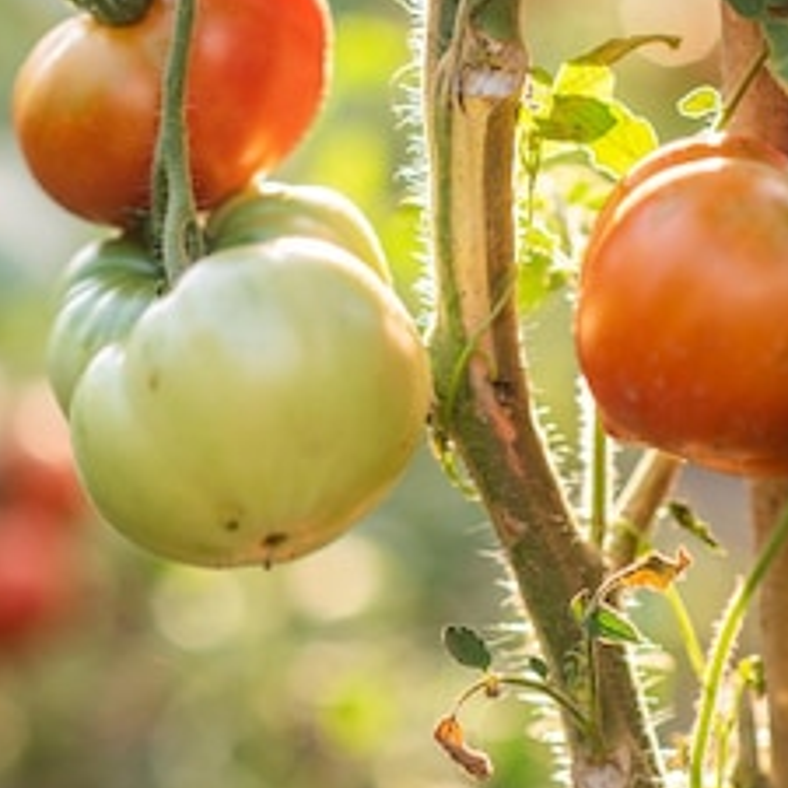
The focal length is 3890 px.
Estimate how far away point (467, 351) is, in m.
0.816
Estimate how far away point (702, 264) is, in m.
0.765
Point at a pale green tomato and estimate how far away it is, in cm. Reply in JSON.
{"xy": [253, 408], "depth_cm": 77.1}
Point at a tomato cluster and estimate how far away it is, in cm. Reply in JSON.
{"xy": [250, 43], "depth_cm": 84.8}
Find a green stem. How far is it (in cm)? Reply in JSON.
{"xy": [488, 78], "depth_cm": 80.1}
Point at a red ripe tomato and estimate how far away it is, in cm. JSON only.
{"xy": [716, 306], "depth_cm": 76.1}
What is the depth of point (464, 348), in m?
0.819
